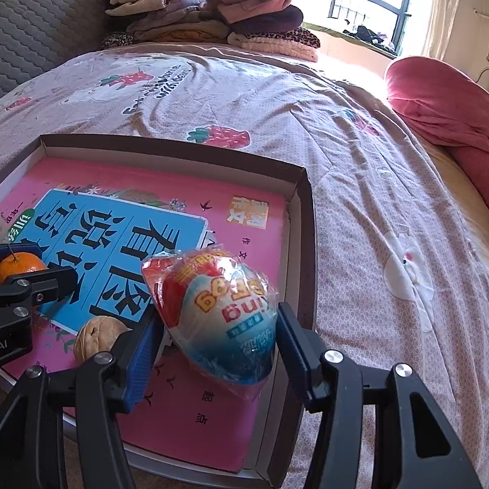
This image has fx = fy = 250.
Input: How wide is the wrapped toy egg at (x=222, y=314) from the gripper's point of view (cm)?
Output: 4.8 centimetres
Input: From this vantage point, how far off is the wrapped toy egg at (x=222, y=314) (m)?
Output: 0.093 metres
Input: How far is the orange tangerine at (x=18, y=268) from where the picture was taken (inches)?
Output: 4.4 inches
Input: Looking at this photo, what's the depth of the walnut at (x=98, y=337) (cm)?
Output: 10.5 centimetres
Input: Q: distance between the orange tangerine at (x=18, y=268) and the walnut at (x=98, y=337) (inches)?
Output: 2.7 inches
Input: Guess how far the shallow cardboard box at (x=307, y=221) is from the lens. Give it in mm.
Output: 170 millimetres
